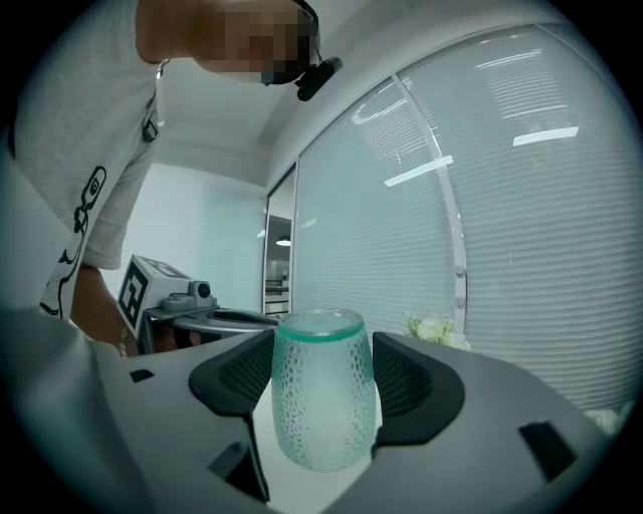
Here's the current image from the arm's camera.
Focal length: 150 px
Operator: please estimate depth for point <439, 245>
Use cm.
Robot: 45.7 centimetres
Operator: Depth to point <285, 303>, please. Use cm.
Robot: 237.8 centimetres
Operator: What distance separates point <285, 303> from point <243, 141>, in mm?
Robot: 2777 millimetres
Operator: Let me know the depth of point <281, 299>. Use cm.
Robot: 230.7 centimetres
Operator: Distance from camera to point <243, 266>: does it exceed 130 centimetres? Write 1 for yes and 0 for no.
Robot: 1
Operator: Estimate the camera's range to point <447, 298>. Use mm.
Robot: 416 millimetres
